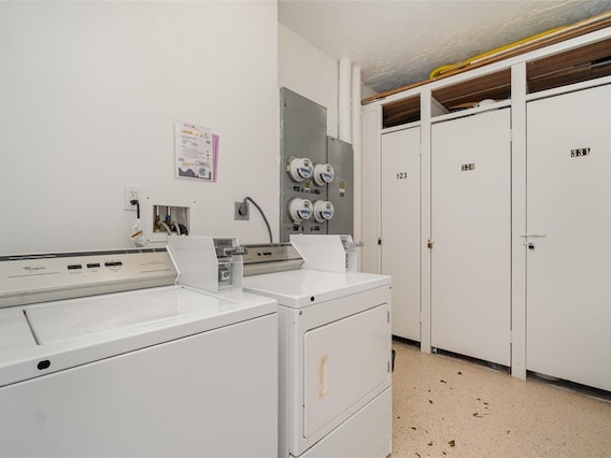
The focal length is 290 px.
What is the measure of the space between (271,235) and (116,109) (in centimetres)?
115

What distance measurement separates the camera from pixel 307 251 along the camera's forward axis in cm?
191

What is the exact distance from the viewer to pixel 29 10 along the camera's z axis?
123 cm

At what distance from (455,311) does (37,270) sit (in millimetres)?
2907

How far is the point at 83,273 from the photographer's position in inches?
45.4

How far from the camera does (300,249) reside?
6.40 ft

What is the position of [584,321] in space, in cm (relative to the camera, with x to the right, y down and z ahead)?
(202, 67, 209)

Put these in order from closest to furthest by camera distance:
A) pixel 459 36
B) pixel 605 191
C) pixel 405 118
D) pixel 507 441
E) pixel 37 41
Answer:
pixel 37 41, pixel 507 441, pixel 605 191, pixel 459 36, pixel 405 118

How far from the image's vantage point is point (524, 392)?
213cm

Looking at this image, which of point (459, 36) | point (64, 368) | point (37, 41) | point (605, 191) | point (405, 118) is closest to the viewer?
point (64, 368)

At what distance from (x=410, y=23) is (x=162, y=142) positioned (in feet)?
7.19

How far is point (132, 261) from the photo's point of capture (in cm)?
129

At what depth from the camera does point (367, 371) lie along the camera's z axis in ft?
4.52

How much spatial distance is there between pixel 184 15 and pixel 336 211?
71.3 inches

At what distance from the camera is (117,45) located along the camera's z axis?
1443mm

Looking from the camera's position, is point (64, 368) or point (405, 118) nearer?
point (64, 368)

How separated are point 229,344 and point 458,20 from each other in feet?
9.54

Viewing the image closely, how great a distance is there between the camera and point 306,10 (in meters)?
2.34

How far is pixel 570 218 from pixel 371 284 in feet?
6.02

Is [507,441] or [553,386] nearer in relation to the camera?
[507,441]

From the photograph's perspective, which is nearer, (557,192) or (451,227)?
(557,192)

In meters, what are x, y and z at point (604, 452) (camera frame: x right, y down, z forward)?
(1.62, 1.21, 1.56)

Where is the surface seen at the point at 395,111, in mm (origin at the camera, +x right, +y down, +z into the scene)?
(1016, -1330, 3303)
